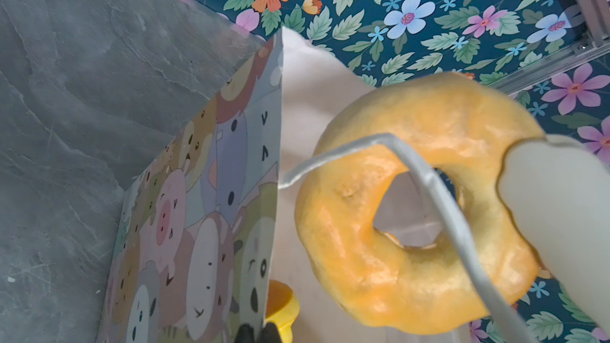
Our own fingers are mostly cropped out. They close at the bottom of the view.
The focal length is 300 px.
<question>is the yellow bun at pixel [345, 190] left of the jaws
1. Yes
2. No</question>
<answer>2</answer>
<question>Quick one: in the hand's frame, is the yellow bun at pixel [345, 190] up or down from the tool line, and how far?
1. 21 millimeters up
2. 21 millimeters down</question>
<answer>1</answer>
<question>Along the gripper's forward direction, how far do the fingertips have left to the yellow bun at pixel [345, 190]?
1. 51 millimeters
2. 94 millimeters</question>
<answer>1</answer>
